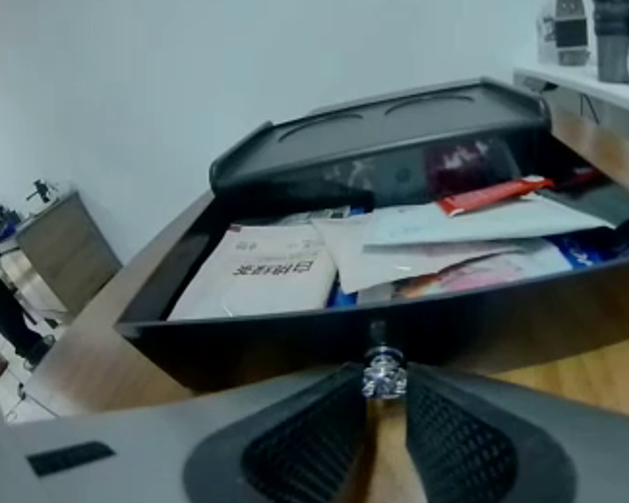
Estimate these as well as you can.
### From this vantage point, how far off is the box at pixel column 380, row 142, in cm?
About 18.4 centimetres

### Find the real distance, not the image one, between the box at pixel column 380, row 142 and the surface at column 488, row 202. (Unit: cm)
About 8.2 centimetres

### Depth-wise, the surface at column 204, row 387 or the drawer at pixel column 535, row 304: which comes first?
The drawer at pixel column 535, row 304

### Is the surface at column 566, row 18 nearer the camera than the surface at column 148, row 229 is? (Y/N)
Y

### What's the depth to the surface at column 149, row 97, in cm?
About 109.6 centimetres

